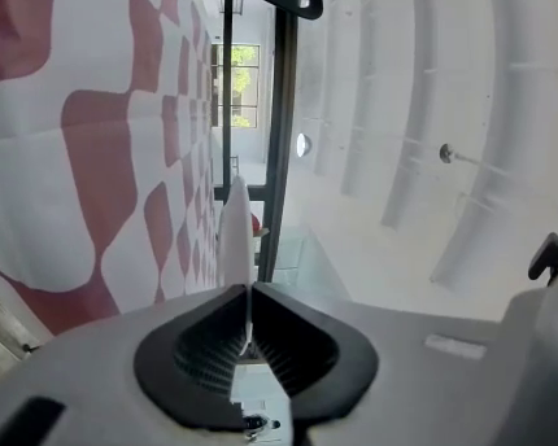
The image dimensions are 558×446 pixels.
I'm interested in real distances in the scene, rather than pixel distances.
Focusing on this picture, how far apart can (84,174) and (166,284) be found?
0.176m

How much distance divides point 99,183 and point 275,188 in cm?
76.4

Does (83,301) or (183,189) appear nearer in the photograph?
(83,301)

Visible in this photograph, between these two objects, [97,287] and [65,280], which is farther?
[97,287]

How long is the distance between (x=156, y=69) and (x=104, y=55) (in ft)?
0.296

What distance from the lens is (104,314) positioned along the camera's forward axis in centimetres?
8.8

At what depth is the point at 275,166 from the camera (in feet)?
2.539

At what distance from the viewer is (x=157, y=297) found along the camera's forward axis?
0.581 ft

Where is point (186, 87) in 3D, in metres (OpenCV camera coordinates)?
(-0.141, -0.215, 0.241)

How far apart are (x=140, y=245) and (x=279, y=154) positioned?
2.245 feet

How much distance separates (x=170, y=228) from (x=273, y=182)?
0.625 meters

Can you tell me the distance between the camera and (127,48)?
0.077 metres

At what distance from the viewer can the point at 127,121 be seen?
101mm

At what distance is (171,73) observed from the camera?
0.170 meters

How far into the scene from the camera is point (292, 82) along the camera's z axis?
599 millimetres

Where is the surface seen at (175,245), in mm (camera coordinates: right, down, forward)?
(-140, 35, 246)

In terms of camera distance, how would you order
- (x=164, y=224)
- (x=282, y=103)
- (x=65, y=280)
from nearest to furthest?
(x=65, y=280)
(x=164, y=224)
(x=282, y=103)

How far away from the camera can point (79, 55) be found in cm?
4.1

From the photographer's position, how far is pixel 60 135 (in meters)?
0.046

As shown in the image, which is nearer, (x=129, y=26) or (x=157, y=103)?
(x=129, y=26)

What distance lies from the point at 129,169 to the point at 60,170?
67 mm

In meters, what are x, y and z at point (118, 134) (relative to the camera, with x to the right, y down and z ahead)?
(-0.104, -0.057, 0.092)

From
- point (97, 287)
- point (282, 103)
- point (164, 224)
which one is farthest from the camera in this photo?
point (282, 103)
